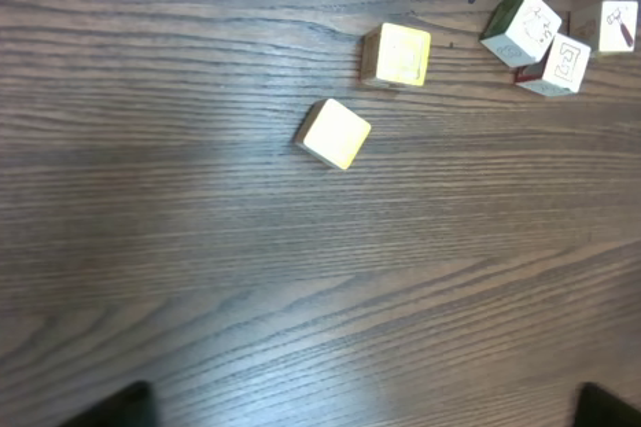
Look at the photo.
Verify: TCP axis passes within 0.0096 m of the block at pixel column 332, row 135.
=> No
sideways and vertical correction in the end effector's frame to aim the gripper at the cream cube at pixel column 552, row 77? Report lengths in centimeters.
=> 12.4 cm right, 4.6 cm up
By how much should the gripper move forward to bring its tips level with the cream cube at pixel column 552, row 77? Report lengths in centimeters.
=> 22.9 cm
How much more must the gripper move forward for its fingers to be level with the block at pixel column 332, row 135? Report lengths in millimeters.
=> 178 mm
